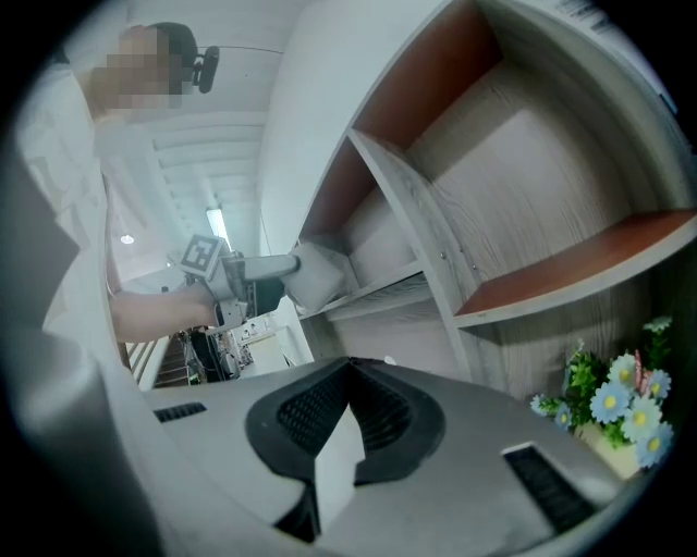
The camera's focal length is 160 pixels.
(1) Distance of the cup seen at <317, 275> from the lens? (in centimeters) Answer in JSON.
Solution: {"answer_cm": 24.3}
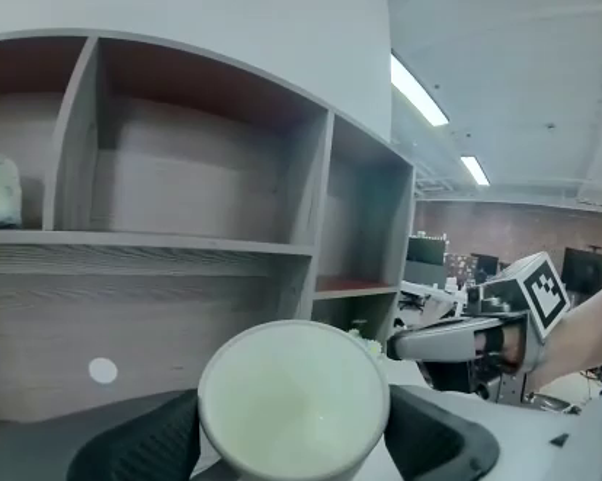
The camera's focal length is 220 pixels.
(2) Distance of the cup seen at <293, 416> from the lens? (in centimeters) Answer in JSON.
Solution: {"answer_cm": 6.8}
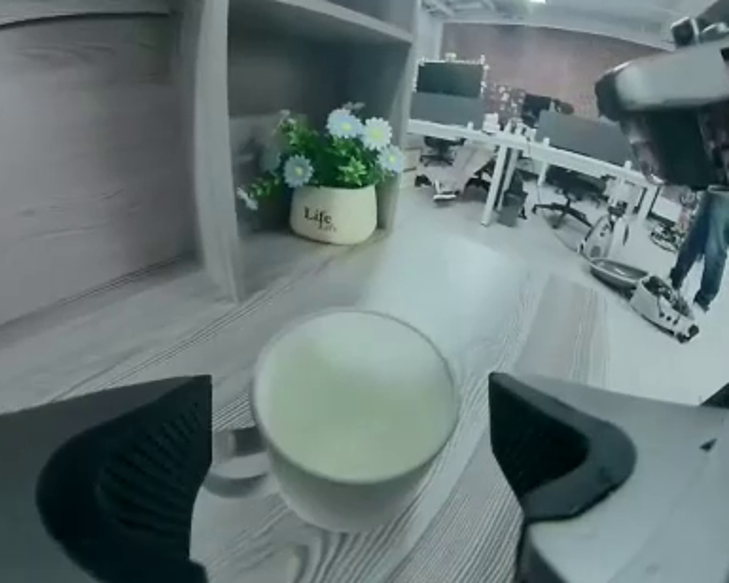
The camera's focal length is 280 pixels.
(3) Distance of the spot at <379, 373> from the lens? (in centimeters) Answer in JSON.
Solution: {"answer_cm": 12.2}
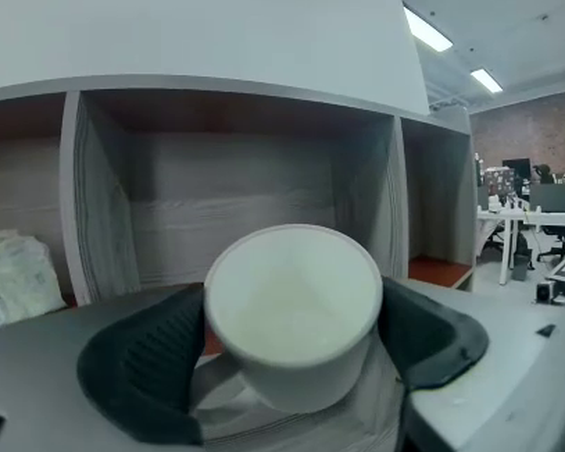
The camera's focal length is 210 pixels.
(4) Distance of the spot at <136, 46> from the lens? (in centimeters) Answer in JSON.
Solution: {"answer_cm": 19.4}
